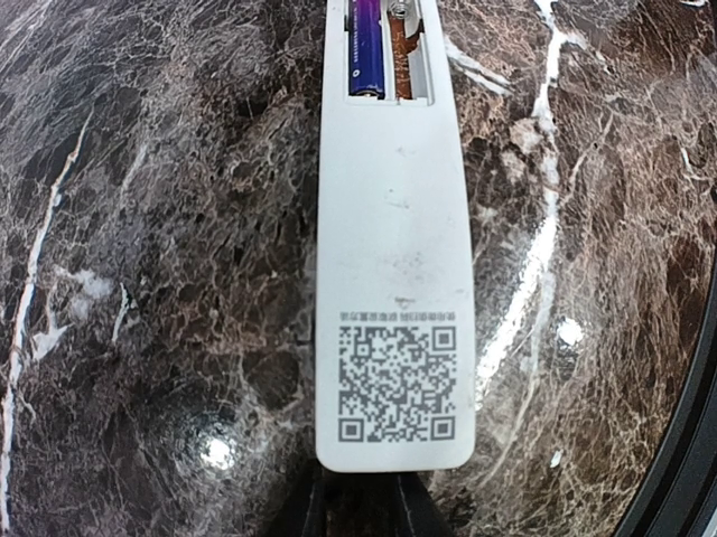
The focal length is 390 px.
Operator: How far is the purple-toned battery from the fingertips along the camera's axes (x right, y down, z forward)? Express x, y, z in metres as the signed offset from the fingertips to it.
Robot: 0.002, -0.105, 0.002
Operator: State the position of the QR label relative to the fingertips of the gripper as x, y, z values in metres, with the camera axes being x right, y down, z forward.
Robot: 0.008, -0.033, -0.014
